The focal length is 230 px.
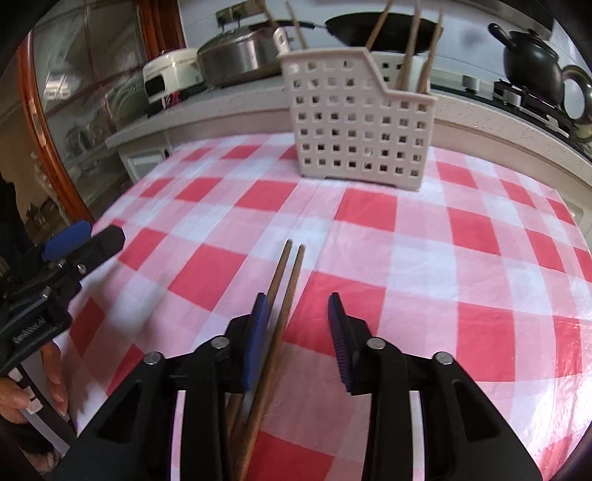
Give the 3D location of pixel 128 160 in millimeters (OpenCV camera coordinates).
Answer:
(-639, -318, 644)

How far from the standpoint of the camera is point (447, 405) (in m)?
0.04

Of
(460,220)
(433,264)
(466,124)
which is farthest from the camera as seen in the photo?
(466,124)

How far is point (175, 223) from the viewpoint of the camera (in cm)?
23.8

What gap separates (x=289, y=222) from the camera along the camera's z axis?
8.28 inches

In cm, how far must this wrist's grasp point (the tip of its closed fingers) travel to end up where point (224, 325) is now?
5.6

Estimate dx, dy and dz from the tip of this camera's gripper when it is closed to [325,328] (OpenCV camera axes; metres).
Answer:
(0.016, 0.015, 0.006)

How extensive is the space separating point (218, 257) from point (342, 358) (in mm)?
144

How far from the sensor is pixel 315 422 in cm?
9.5

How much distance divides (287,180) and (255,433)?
24.9 centimetres

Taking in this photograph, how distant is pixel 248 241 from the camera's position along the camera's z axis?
0.20 meters

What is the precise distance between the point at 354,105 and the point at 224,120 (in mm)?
328

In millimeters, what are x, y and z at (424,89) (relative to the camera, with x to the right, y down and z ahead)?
(132, -161, 168)

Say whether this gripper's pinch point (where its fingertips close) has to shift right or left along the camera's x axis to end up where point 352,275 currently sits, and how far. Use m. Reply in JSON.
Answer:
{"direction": "right", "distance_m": 0.039}

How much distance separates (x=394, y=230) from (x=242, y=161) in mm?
247

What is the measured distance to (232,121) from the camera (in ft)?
1.31

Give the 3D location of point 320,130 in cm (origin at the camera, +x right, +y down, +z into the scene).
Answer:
(2.4, -11.8, 21.4)

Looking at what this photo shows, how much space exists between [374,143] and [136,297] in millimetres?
271

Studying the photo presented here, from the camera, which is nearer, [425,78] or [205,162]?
[425,78]

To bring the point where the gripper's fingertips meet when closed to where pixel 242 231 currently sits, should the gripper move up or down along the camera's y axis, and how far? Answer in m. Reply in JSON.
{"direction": "up", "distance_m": 0.049}

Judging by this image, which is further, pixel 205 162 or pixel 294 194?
pixel 205 162

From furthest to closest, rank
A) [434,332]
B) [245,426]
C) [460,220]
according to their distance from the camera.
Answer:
[460,220] → [434,332] → [245,426]

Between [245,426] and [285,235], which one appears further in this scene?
[285,235]

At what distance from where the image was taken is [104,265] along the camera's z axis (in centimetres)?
20.7

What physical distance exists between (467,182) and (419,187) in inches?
3.55

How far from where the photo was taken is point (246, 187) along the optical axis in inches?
10.52

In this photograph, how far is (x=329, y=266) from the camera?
0.17 metres
